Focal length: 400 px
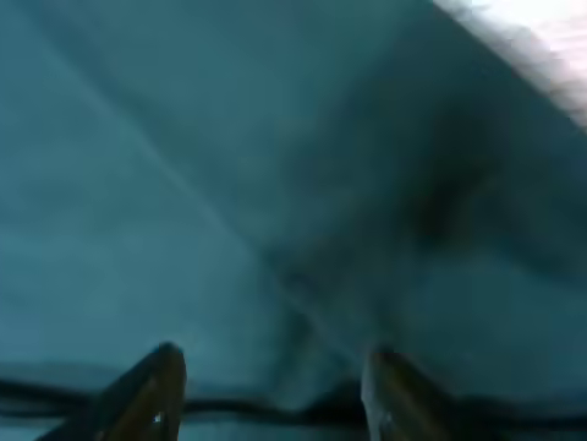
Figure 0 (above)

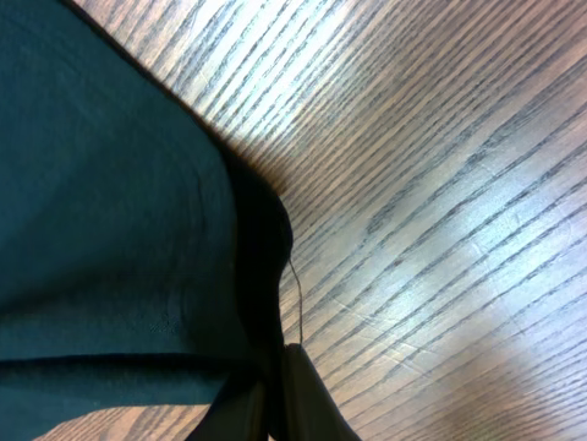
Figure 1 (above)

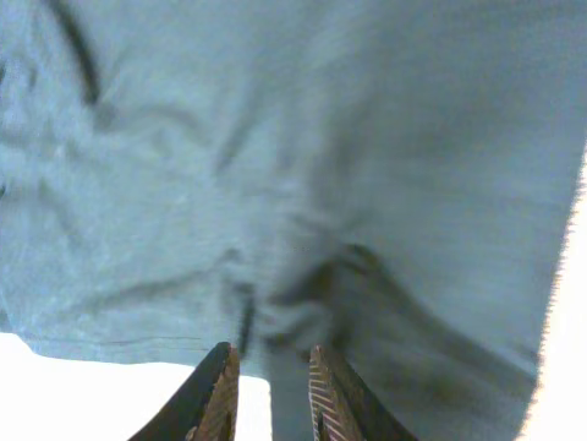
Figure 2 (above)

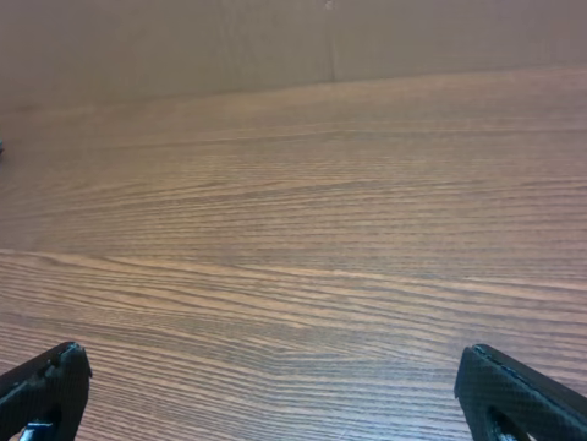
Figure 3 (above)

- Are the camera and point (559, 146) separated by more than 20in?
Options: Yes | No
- No
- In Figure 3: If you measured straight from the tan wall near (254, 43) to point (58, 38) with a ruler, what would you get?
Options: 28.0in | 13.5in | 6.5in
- 13.5in
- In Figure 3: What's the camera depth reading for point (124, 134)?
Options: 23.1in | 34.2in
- 23.1in
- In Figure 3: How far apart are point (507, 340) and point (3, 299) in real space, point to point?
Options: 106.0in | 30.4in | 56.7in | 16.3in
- 16.3in
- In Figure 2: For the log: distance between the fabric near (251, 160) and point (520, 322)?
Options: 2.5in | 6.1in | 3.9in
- 6.1in
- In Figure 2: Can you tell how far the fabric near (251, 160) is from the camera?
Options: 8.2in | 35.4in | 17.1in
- 8.2in
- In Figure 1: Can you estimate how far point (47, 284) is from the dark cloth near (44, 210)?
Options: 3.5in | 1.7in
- 1.7in
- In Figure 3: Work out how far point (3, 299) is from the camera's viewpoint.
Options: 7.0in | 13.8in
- 13.8in
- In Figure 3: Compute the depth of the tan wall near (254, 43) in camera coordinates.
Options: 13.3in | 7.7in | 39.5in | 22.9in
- 22.9in
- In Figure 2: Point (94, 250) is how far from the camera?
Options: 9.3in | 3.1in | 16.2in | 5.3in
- 9.3in
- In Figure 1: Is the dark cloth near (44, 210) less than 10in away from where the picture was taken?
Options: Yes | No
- Yes
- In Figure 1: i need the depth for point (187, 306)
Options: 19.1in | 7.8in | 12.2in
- 7.8in
